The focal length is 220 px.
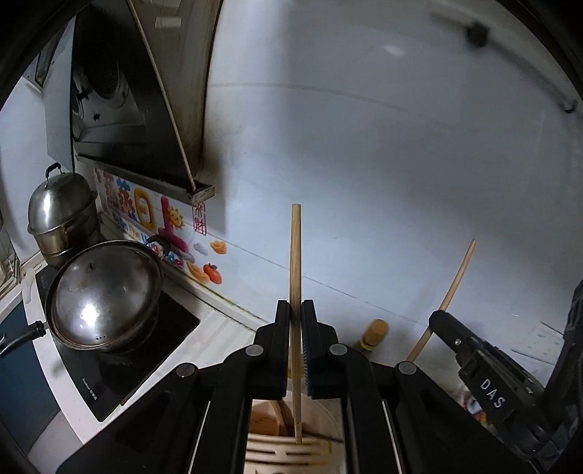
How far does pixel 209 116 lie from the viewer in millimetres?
304

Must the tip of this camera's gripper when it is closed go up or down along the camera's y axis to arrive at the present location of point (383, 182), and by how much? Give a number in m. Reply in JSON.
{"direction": "up", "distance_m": 0.113}

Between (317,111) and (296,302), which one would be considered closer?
(296,302)

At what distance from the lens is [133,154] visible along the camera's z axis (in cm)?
30.5

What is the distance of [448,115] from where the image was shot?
17.6cm

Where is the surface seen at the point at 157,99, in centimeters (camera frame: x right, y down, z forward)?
(-15.5, -16.9, 18.2)

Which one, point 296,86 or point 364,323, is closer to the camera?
point 296,86

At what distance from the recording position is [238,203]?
369mm

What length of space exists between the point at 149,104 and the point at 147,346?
50.1cm

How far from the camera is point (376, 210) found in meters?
0.275

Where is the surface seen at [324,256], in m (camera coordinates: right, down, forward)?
(0.050, 0.016, 0.346)

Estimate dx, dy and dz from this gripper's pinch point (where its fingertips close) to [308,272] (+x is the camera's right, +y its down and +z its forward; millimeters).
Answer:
(27, 10, 245)

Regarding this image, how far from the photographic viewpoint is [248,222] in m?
0.380

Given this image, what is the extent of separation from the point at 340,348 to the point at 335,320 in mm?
344

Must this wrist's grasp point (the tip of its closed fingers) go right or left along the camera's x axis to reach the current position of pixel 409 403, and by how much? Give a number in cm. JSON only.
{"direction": "right", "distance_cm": 3.6}

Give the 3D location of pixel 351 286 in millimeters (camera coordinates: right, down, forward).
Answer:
(96, 64, 350)

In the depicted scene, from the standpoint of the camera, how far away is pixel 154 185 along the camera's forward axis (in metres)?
0.319

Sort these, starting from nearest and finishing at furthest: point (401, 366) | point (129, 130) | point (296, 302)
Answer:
point (401, 366)
point (296, 302)
point (129, 130)

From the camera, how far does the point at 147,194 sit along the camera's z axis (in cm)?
49.4

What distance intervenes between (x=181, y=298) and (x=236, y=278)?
22.2cm

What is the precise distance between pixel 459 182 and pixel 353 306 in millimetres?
261

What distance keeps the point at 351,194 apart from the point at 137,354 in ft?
1.825

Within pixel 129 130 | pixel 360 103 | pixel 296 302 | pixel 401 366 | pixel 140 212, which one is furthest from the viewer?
pixel 140 212

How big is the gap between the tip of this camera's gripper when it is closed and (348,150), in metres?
0.208

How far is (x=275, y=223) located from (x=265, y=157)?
105 millimetres

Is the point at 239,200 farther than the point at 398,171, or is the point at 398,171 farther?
the point at 239,200

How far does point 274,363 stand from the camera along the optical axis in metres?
0.076
